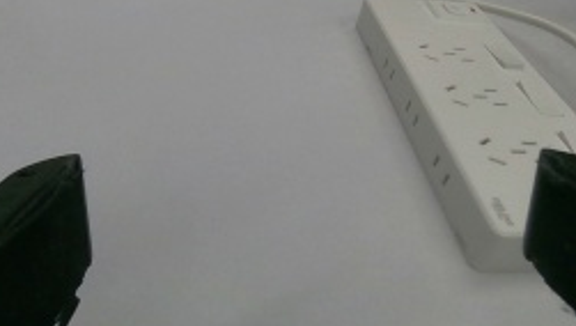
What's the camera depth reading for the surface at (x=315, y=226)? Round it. The depth is 22 cm.
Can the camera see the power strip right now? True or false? True.
